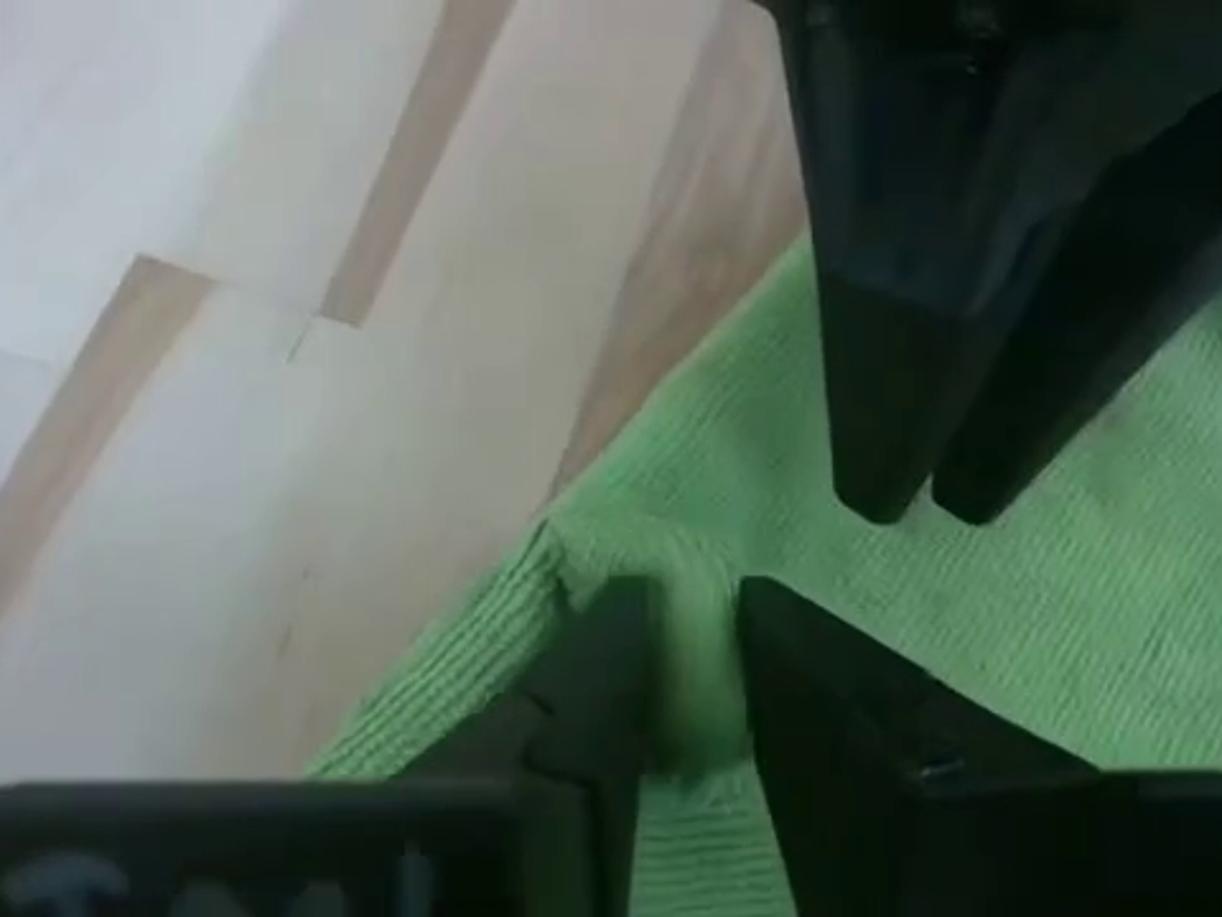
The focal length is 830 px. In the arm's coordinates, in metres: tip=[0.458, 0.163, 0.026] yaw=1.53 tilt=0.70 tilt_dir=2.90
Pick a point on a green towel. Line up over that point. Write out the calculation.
Green towel: pixel (1177, 612)
Going straight down, the gripper lands at: (637, 635)
Error right in the picture ≈ 0.106 m
Error up in the picture ≈ 0.006 m
Picture right, in the arm's axes = (cos(yaw), sin(yaw)) = (cos(1.53), sin(1.53)) = (0.041, 0.999)
Picture up, in the arm's axes = (-sin(yaw), cos(yaw)) = (-0.999, 0.041)
Move = error right × picture right + error up × picture up = 0.106 × (0.041, 0.999) + 0.006 × (-0.999, 0.041) = (-0.002, 0.106) m
New position = tip + move = (0.458, 0.163) + (-0.002, 0.106) = (0.456, 0.269) m
Distance to move = √((-0.002)² + 0.106²) = 0.106 m
Lined up already (within 0.02 m)? 0.106 ≥ 0.02, so no
